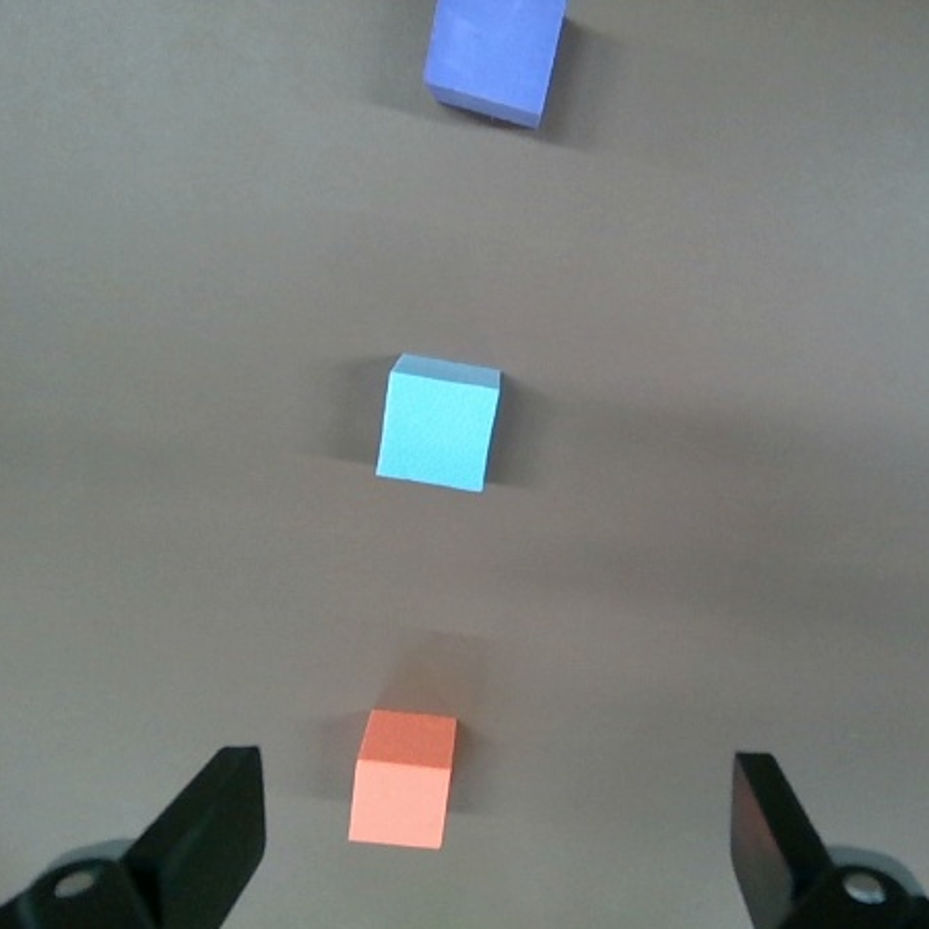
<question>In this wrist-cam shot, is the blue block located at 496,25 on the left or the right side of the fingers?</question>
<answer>Left</answer>
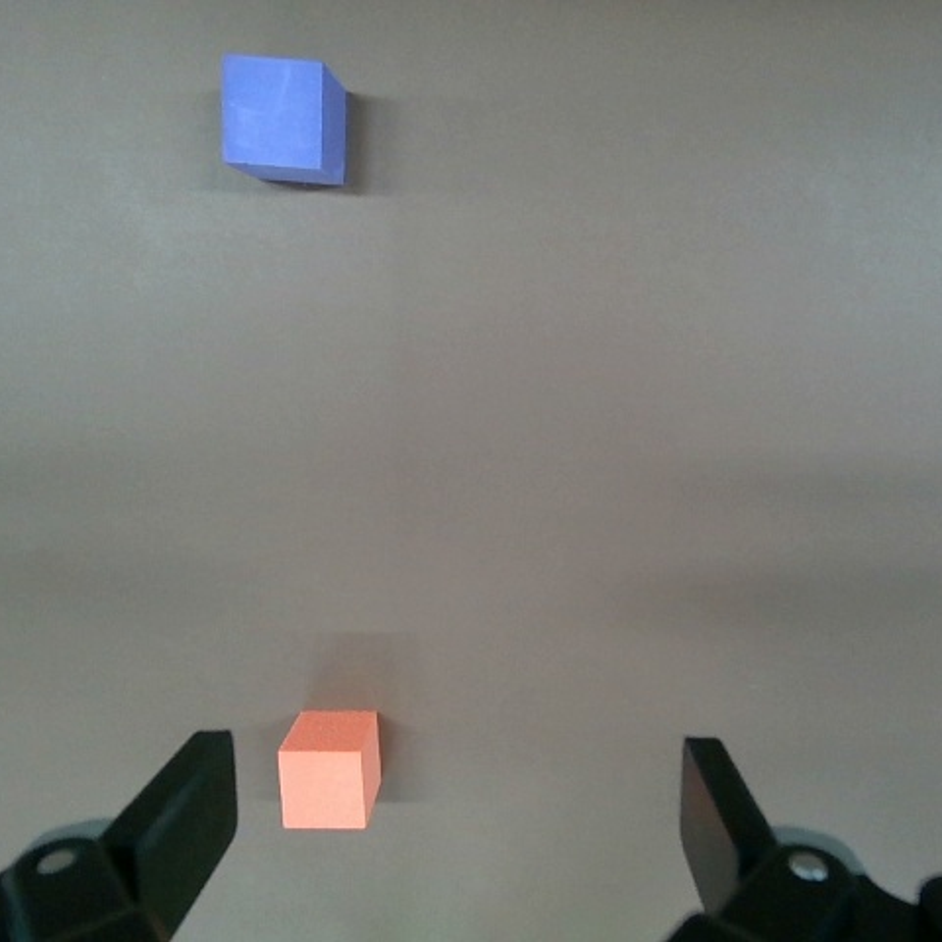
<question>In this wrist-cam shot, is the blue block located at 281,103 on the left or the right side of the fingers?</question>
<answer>Left</answer>
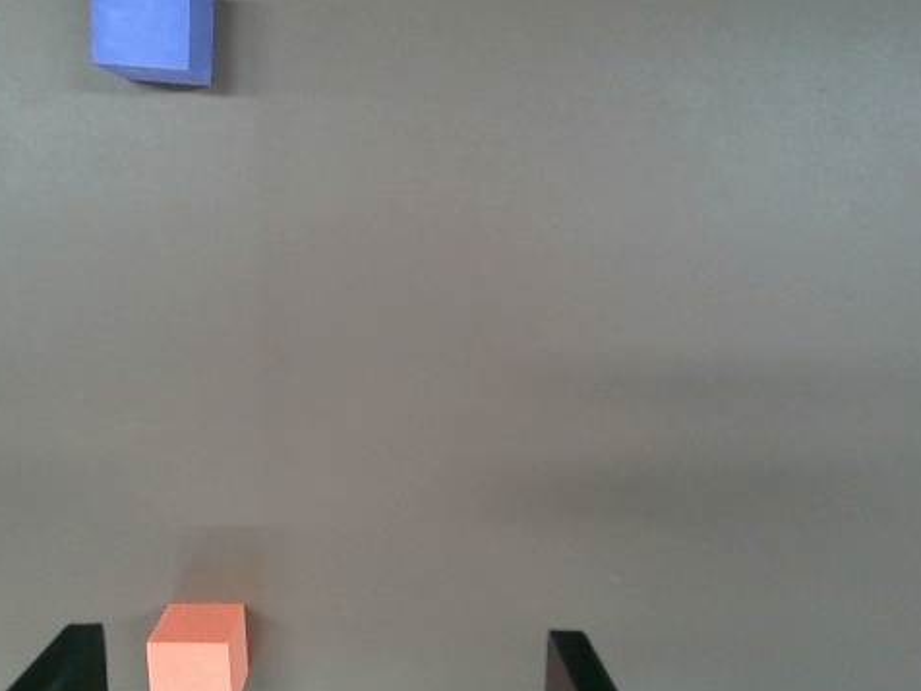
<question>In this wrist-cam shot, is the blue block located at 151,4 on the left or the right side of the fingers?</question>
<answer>Left</answer>
